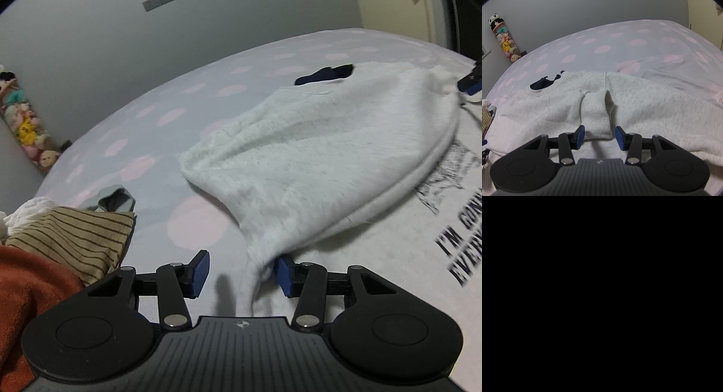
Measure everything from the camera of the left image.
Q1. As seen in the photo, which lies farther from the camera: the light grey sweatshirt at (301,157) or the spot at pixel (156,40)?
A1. The spot at pixel (156,40)

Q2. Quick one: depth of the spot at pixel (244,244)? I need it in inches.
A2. 6.7 inches

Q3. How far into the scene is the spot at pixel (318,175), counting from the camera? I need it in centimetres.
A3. 15.5 centimetres

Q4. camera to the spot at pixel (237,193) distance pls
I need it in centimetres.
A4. 16.6 centimetres

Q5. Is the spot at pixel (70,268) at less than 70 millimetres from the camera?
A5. No

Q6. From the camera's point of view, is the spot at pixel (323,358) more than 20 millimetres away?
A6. Yes

